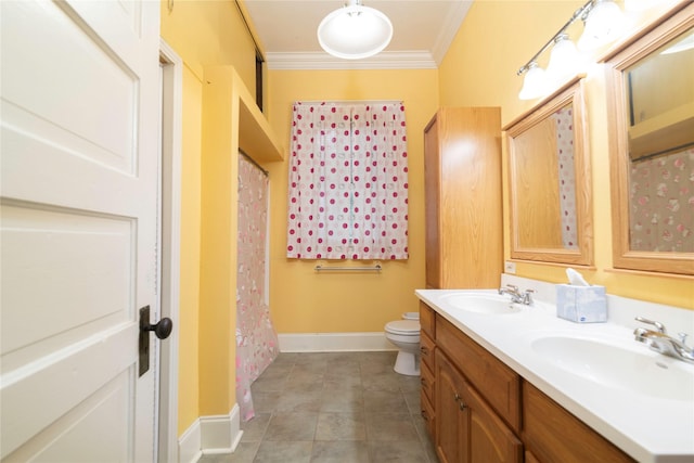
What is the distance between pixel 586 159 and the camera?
1.10 m

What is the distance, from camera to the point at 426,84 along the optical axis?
2.78 meters

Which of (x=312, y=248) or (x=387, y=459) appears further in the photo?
(x=312, y=248)

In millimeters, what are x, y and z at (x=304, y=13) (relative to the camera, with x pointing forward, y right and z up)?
(2256, -355, 1809)

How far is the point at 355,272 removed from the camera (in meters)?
2.74

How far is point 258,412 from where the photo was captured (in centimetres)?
176

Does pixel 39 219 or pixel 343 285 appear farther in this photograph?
pixel 343 285

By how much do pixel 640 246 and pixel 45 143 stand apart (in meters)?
1.54

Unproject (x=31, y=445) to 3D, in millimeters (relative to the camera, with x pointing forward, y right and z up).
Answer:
(403, -467, -317)

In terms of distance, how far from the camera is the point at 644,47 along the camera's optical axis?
2.87ft

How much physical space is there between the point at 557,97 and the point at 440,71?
1.76 m

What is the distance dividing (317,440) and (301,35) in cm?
314

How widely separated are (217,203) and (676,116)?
1823mm

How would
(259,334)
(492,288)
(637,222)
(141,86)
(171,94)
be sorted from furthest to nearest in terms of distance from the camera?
1. (259,334)
2. (492,288)
3. (171,94)
4. (637,222)
5. (141,86)

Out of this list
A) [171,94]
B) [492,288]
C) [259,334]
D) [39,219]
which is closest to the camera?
[39,219]

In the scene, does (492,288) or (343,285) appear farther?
(343,285)

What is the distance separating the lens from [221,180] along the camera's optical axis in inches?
58.4

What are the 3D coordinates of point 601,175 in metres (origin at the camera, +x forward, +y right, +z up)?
(1.05, 0.98, 0.22)

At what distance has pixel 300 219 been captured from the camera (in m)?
2.68

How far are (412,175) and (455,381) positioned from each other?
2.05 m

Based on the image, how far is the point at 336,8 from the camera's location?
2.19 meters

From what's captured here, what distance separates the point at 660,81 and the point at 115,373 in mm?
1687

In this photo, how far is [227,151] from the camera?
148 centimetres
